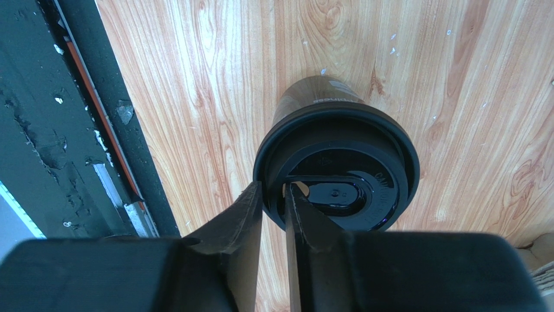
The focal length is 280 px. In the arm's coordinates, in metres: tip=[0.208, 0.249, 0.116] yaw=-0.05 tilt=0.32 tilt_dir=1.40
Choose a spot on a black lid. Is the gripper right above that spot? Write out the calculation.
Black lid: pixel (364, 175)
Where the gripper would land: (272, 187)
Offset right in the picture: about 0.045 m
Offset up in the picture: about 0.013 m
Picture right, in the arm's axes = (cos(yaw), sin(yaw)) = (cos(-0.05), sin(-0.05)) = (0.999, -0.050)
Picture up, in the arm's axes = (-sin(yaw), cos(yaw)) = (0.050, 0.999)
Move = offset right * picture right + offset up * picture up = 0.045 * (0.999, -0.050) + 0.013 * (0.050, 0.999) = (0.046, 0.011) m
Goal = tip + move = (0.208, 0.249) + (0.046, 0.011) = (0.254, 0.260) m
Distance to move = sqrt(0.046^2 + 0.011^2) = 0.047 m
Lined up (within 0.02 m)? 0.047 >= 0.02, so no
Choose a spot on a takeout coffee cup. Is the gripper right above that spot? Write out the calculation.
Takeout coffee cup: pixel (325, 107)
Where the gripper would land: (272, 187)
Offset right in the picture: about 0.027 m
Offset up in the picture: about 0.042 m
Picture right, in the arm's axes = (cos(yaw), sin(yaw)) = (cos(-0.05), sin(-0.05)) = (0.999, -0.050)
Picture up, in the arm's axes = (-sin(yaw), cos(yaw)) = (0.050, 0.999)
Move = offset right * picture right + offset up * picture up = 0.027 * (0.999, -0.050) + 0.042 * (0.050, 0.999) = (0.029, 0.041) m
Goal = tip + move = (0.208, 0.249) + (0.029, 0.041) = (0.237, 0.290) m
Distance to move = sqrt(0.029^2 + 0.041^2) = 0.050 m
Lined up (within 0.02 m)? 0.050 >= 0.02, so no
